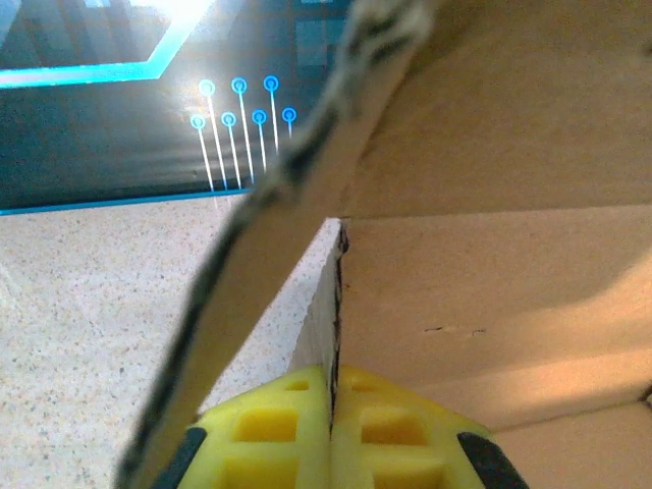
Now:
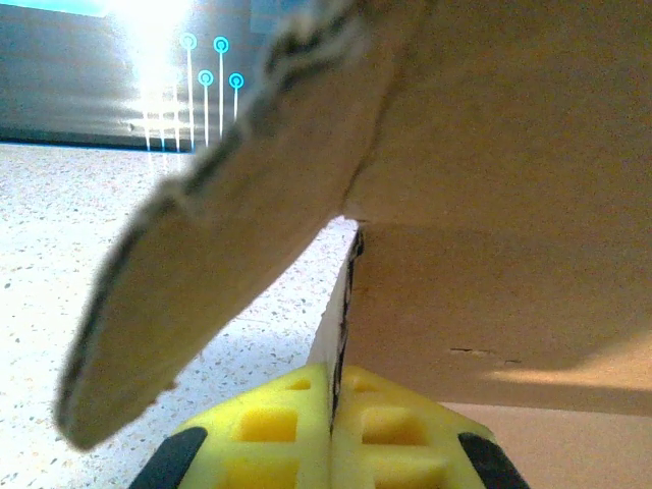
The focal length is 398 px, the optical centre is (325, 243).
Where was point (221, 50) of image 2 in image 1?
[271, 88]
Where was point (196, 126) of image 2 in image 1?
[254, 163]
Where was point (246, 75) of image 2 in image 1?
[297, 108]
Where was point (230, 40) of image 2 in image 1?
[279, 77]
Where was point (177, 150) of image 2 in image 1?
[239, 188]
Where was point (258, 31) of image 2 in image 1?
[305, 64]
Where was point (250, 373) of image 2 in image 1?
hidden
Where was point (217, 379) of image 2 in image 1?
hidden
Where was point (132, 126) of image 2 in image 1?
[196, 172]
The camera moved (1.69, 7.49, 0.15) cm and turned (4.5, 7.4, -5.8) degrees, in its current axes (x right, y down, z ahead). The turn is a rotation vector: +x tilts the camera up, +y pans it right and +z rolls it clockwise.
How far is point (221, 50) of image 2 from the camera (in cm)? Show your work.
Match in image 1: (271, 88)
Lens distortion: small
With the camera's turn undone = (271, 88) rotated by (-4.5, -7.4, 5.8) degrees = (234, 113)
Disparity in y = 113 - 50 = 63 px
Pixels from centre = 113 - 243 = -130 px
Depth = (focal length * move down - pixels from centre * move ahead) / disparity = (398 * 7.49 - (-130) * 0.15) / 63 = (2981.02 - (-19.5)) / 63 = 3000.52 / 63 = 47.6 cm
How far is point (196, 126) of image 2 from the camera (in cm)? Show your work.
Match in image 1: (254, 163)
Lens distortion: small
With the camera's turn undone = (254, 163) rotated by (-4.5, -7.4, 5.8) degrees = (208, 184)
Disparity in y = 184 - 126 = 58 px
Pixels from centre = 184 - 243 = -59 px
Depth = (focal length * move down - pixels from centre * move ahead) / disparity = (398 * 7.49 - (-59) * 0.15) / 58 = (2981.02 - (-8.85)) / 58 = 2989.87 / 58 = 51.5 cm
